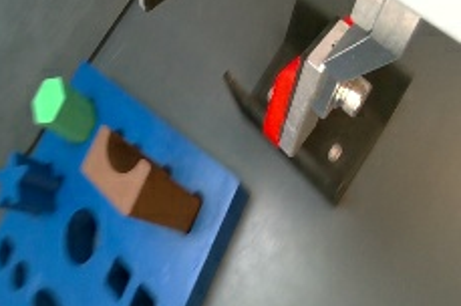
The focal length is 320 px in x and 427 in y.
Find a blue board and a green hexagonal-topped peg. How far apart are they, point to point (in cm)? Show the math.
Blue board: pixel (83, 286), depth ≈ 30.8 cm
Green hexagonal-topped peg: pixel (57, 107), depth ≈ 31.0 cm
Gap in the image plane ≈ 13.5 cm
Depth gap = 31.0 - 30.8 = 0.2 cm
Straight-line distance = √(gap in the image plane² + depth gap²) = √(13.5² + 0.2²) = 13.5 cm
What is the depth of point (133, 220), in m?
0.31
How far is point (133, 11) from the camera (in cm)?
44.4
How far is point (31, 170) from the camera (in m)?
0.31
